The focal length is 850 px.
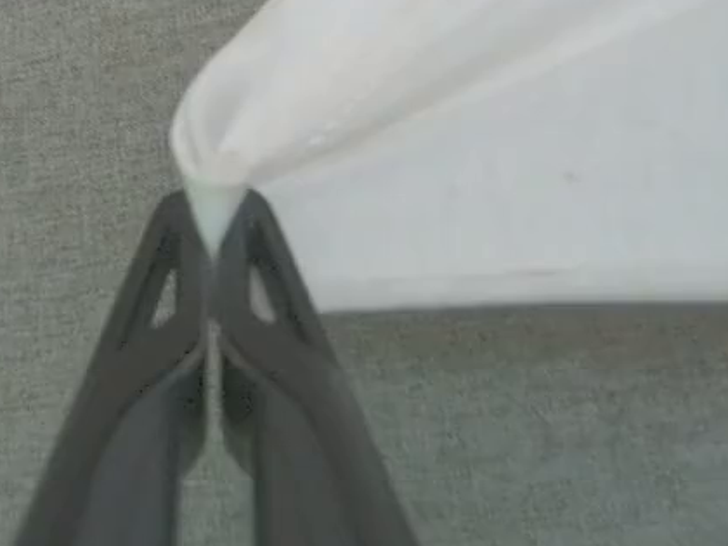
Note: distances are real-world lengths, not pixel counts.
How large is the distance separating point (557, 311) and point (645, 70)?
1.84 inches

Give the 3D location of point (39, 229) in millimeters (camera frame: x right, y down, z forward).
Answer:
(-68, -9, 171)

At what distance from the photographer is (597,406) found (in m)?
0.163

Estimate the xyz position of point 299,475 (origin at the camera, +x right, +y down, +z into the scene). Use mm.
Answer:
(-6, 16, 72)

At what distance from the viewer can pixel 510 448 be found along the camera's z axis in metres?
0.162

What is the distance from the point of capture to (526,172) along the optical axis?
15.8 centimetres

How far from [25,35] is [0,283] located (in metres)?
0.060

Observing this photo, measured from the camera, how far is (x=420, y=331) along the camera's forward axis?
0.165 m

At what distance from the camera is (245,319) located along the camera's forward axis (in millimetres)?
83

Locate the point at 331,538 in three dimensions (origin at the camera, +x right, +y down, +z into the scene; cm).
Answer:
(-0.3, 2.0, 6.7)

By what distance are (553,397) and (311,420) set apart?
0.096m

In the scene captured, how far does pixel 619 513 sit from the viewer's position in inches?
6.30

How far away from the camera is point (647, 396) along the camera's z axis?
0.163 metres

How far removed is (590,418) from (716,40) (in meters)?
0.072

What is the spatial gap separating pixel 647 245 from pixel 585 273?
12mm

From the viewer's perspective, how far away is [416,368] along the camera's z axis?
0.164 metres

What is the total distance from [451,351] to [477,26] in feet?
0.196

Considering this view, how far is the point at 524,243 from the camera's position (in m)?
0.156
